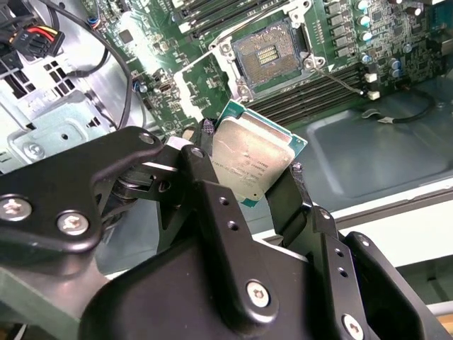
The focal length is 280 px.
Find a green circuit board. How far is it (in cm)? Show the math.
Location: (161, 35)
Opposite edges: (130, 68), (442, 68)
Span in the image = 442 − 130 = 312 px
True span ≈ 31.9 cm
Depth = focal length × true span / span in the image = 280 × 31.9 / 312 = 28.6 cm
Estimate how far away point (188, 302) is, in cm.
6.1
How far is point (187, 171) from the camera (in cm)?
10.3
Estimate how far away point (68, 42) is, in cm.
29.0
